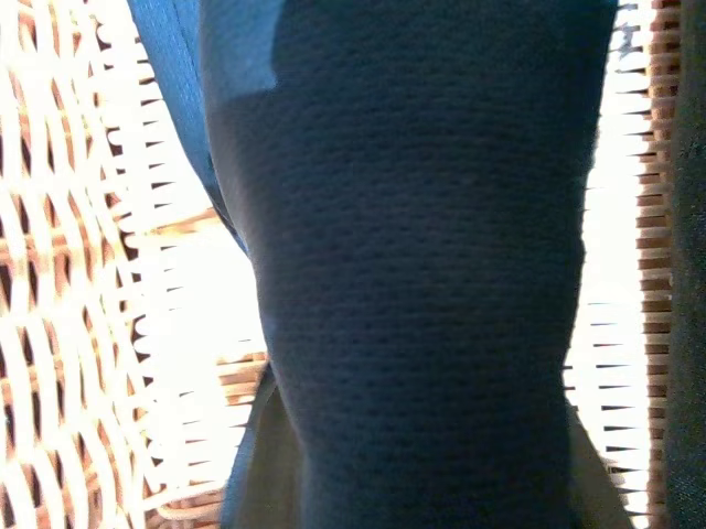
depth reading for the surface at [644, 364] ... 149 millimetres
